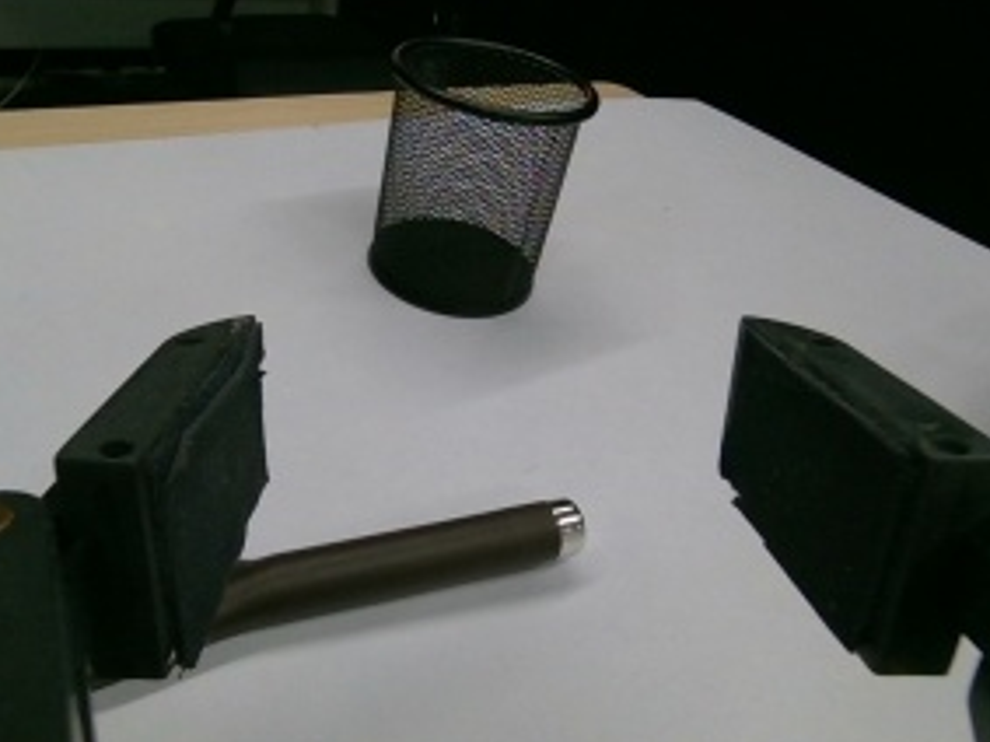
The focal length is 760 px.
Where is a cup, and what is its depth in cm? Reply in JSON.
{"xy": [488, 159], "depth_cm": 30.6}
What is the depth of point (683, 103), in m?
0.697
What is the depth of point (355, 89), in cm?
115.6
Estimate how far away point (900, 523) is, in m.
0.074
